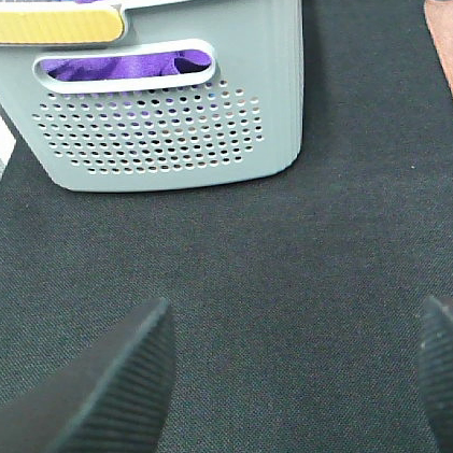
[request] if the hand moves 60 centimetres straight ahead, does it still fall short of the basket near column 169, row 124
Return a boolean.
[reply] False
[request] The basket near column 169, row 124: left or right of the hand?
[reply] left
